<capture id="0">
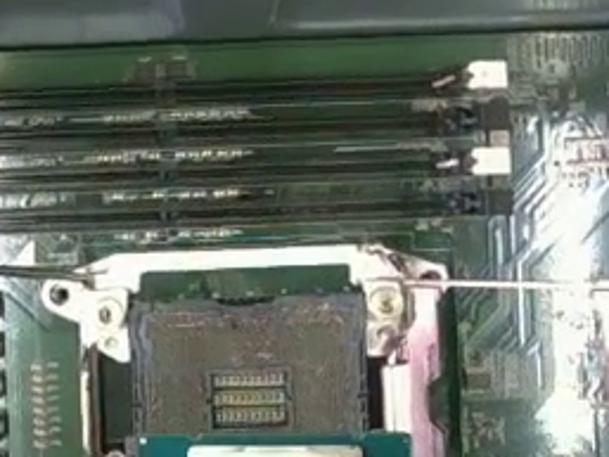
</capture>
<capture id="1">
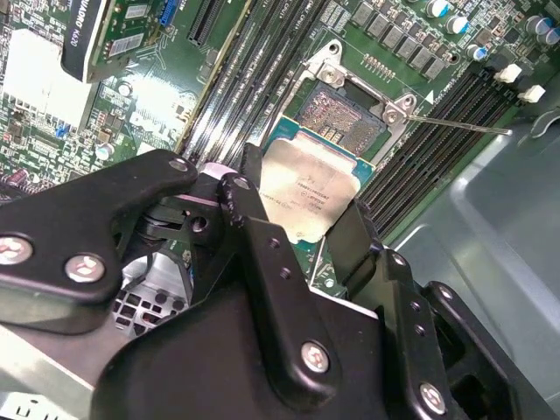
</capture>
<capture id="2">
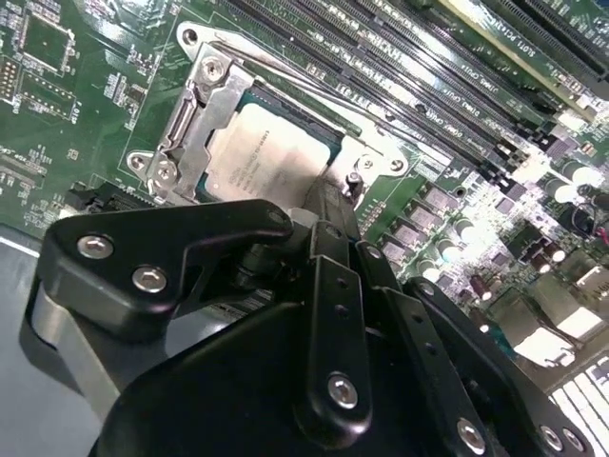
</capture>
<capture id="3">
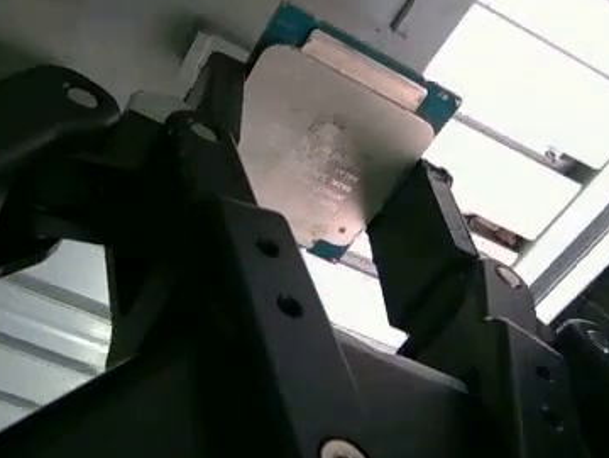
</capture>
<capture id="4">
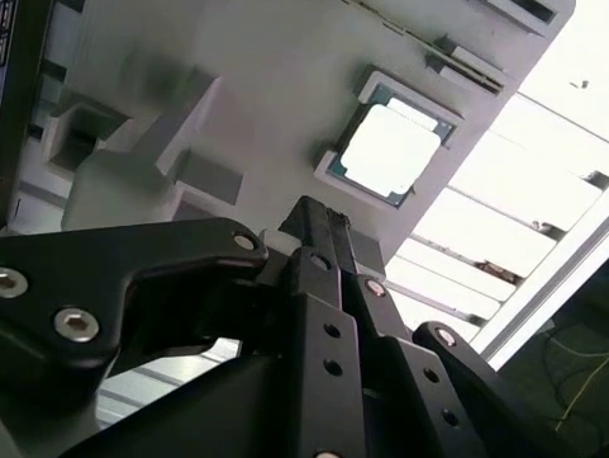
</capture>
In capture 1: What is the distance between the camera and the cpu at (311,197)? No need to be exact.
The camera is separated from the cpu at (311,197) by 0.15 m.
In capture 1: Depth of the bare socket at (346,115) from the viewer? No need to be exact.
From the lens, the bare socket at (346,115) is about 0.21 m away.
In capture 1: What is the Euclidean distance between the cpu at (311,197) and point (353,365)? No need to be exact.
The segment joining the cpu at (311,197) and point (353,365) has a length of 0.08 m.
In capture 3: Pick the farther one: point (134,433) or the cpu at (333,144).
When point (134,433) and the cpu at (333,144) are compared by camera distance, the farther is the cpu at (333,144).
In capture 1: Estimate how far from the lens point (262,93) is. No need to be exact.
The camera's distance to point (262,93) comes out to 0.21 m.
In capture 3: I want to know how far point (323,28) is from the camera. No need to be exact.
Point (323,28) is at a depth of 0.13 m.
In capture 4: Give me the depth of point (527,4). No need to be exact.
The range from the camera to point (527,4) is 0.24 m.
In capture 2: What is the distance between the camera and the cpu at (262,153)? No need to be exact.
Looking through the camera, the cpu at (262,153) is about 0.15 m away.
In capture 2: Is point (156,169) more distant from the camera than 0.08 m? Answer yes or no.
Yes.
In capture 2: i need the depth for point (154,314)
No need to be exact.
The camera sees point (154,314) at a depth of 0.07 m.
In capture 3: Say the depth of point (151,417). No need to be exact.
The estimated depth of point (151,417) from the camera is 0.07 m.
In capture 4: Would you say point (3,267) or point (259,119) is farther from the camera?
Of point (3,267) and point (259,119), the camera is farther from point (259,119).
